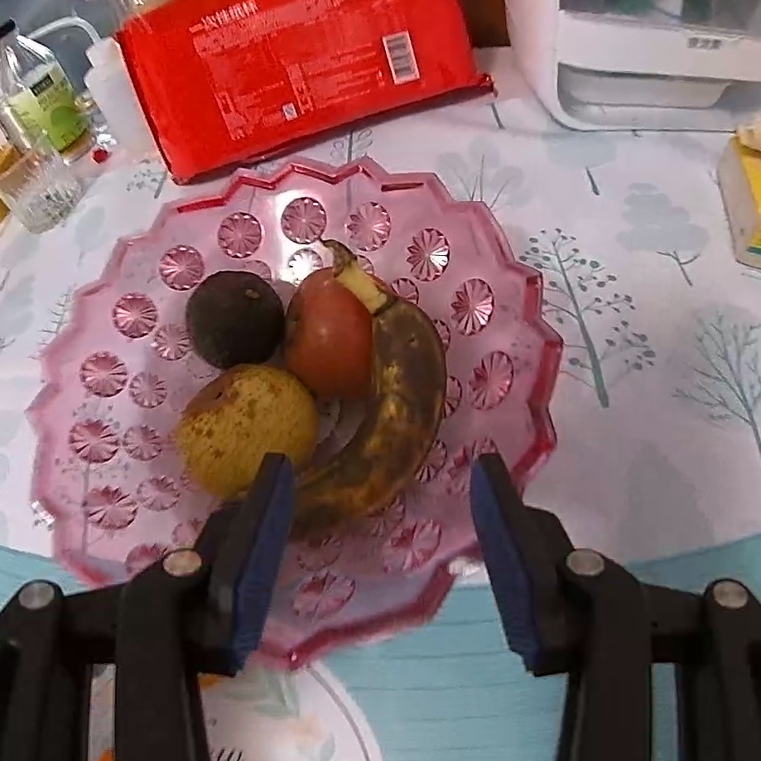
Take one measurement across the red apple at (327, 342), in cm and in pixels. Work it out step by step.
Actual size ≈ 6.4 cm
Endpoints: (327, 269), (327, 397)
Apparent size = 397 - 269 = 128 px
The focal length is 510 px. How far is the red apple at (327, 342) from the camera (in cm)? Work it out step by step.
Distance from the camera = focal length × actual size / apparent size = 510 × 6.4 / 128 = 25.5 cm
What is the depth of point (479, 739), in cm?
17.9
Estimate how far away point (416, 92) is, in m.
0.391
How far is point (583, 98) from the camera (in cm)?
35.9
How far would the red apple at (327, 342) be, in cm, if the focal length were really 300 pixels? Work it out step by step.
Distance from the camera = focal length × actual size / apparent size = 300 × 6.4 / 128 = 15.0 cm
